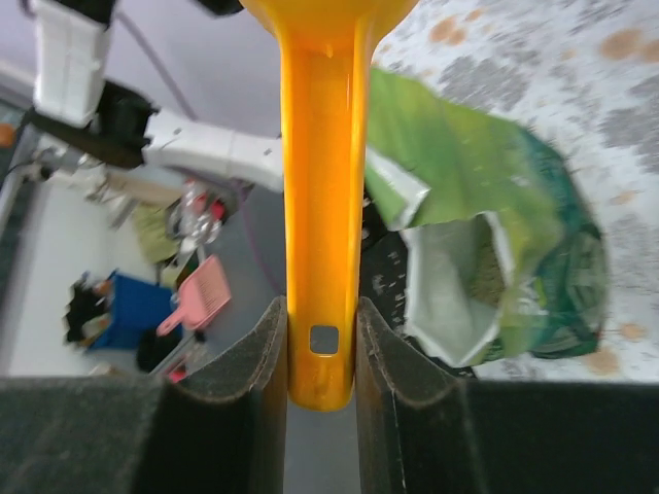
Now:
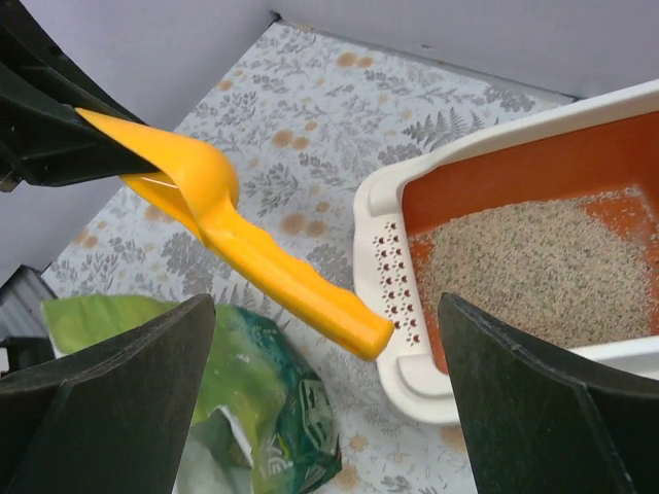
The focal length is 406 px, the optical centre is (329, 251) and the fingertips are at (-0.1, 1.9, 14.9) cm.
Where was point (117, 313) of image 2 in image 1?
[395, 94]
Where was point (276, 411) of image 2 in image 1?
[546, 248]
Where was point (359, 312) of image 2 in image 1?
out of view
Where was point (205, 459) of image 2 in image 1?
[449, 274]
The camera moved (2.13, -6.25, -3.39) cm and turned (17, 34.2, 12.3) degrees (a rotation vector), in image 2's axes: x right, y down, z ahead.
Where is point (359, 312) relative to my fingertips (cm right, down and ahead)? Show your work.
In image 1: out of view, so can't triangulate
Depth by eye ≈ 20.0 cm
Right of the camera = (x − centre x) × depth / focal length = (359 − 329) × 20.0 / 406 = 1.5 cm
Down from the camera = (y − centre y) × depth / focal length = (312 − 251) × 20.0 / 406 = 3.0 cm
Offset = (right, down, depth) − fingertips = (1.5, 3.0, 20.0) − (-0.1, 1.9, 14.9) = (1.6, 1.1, 5.1) cm
Is that point where the fingertips would close? no
